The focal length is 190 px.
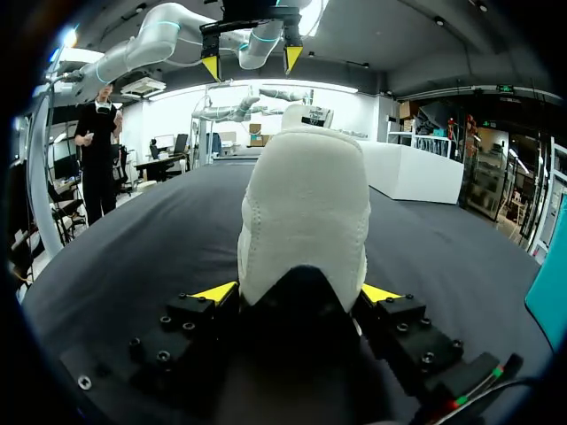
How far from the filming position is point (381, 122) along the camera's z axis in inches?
163.85

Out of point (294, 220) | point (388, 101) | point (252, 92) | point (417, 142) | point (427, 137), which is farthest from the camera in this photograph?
point (388, 101)

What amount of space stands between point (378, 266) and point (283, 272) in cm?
13.9

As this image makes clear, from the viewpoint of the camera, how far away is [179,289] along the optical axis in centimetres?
12.8

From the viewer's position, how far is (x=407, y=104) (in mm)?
3388

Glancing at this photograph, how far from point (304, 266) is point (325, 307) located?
0.082 feet

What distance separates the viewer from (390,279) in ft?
0.523

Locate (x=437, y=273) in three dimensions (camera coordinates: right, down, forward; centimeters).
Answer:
(16.1, 6.4, 16.2)

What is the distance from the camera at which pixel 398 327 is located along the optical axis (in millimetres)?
59

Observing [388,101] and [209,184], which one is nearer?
[209,184]

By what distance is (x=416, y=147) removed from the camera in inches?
122.53

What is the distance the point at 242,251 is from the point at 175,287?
100 mm

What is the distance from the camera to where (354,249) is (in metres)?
0.080

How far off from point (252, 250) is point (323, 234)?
32 millimetres

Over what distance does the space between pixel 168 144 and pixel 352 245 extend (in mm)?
5805

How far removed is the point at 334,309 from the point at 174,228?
0.238m

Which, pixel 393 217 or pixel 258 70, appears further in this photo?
pixel 258 70

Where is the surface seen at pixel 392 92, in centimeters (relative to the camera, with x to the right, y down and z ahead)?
(254.8, -335.5, 365.9)

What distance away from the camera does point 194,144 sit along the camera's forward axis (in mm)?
1763

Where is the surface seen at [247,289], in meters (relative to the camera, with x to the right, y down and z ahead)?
(-0.024, 0.035, 0.085)

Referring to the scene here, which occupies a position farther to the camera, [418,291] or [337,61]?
[337,61]

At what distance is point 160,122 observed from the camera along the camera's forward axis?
3744 mm

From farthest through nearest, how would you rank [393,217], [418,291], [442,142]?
1. [442,142]
2. [393,217]
3. [418,291]
